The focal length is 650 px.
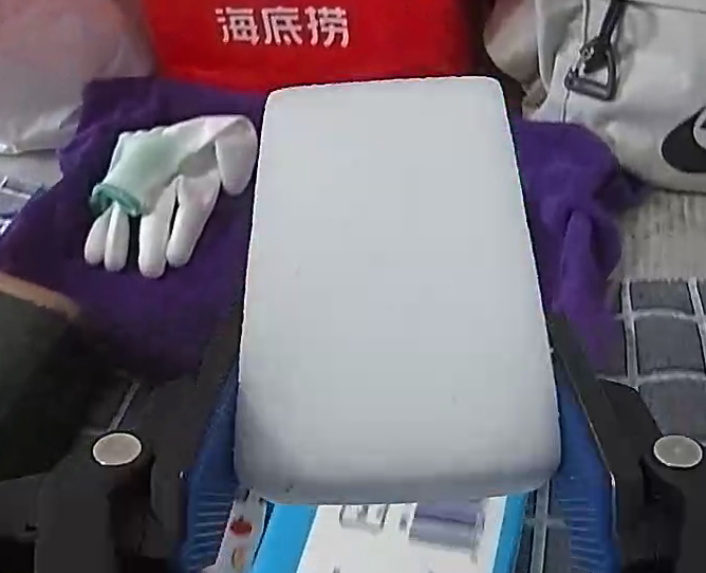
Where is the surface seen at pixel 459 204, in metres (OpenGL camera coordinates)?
(0.019, 0.014, -0.114)

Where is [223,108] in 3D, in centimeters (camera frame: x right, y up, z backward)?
(-9.4, 12.4, -44.6)

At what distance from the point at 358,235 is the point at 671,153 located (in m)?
0.317

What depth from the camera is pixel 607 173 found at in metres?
0.342

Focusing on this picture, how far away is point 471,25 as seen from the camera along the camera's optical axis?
0.396 metres

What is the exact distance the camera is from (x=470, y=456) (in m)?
0.096

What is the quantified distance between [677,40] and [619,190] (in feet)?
0.313

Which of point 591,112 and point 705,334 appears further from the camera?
point 591,112

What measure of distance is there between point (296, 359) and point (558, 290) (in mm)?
237

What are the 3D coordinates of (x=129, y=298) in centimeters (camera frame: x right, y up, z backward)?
(-13.0, -1.1, -36.6)

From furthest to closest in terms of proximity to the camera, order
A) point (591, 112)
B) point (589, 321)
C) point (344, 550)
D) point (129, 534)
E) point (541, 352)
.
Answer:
1. point (591, 112)
2. point (589, 321)
3. point (344, 550)
4. point (541, 352)
5. point (129, 534)

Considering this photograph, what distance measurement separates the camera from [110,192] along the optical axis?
1.248ft

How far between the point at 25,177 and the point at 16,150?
30 millimetres

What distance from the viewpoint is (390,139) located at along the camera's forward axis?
12.4cm

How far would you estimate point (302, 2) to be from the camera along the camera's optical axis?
0.378 metres

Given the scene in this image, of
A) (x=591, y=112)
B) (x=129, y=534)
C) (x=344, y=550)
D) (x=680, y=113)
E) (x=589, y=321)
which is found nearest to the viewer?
(x=129, y=534)

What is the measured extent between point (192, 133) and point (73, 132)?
124mm

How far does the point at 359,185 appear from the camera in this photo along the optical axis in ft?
0.392

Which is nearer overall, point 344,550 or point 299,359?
point 299,359

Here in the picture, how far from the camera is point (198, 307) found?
0.362 m

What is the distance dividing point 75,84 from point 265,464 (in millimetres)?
427

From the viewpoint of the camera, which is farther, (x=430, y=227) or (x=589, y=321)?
(x=589, y=321)

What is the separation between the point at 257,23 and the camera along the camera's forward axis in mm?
401
